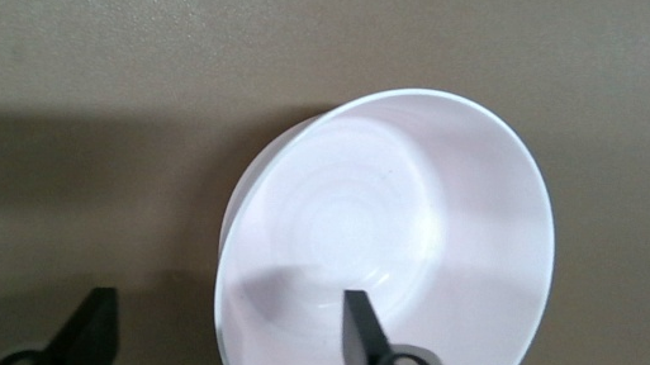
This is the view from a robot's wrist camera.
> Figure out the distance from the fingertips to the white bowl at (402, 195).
8.3 cm.
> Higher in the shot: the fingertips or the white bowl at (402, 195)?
The white bowl at (402, 195).
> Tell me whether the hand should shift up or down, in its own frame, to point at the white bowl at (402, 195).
Up.
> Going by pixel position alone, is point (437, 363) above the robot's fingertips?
No.
